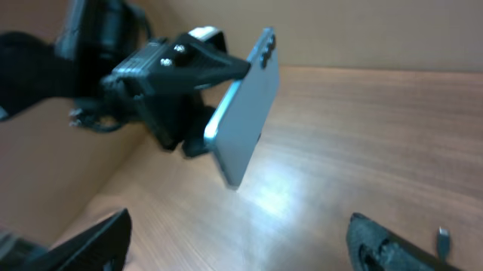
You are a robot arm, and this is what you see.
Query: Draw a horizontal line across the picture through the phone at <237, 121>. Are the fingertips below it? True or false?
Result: true
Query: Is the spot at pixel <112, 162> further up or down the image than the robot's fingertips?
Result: up
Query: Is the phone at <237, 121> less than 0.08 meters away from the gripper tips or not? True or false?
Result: false
